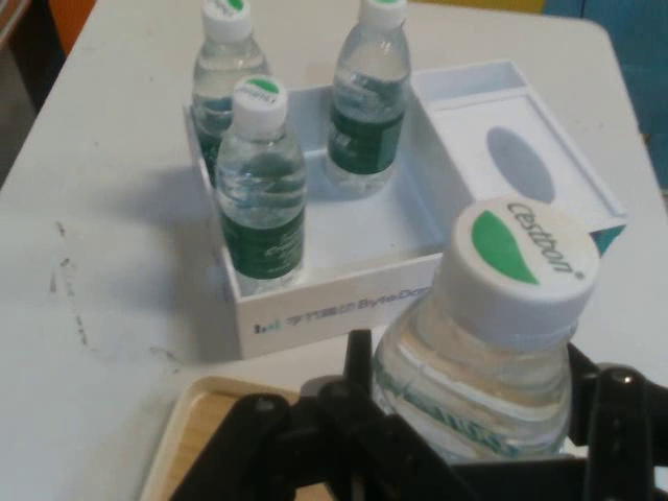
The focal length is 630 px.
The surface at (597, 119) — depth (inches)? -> Depth: 26 in.
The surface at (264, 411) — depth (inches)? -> Depth: 5 in.
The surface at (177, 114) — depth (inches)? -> Depth: 24 in.
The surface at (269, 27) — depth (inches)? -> Depth: 28 in.
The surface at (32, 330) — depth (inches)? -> Depth: 18 in.
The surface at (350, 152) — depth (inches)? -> Depth: 21 in.
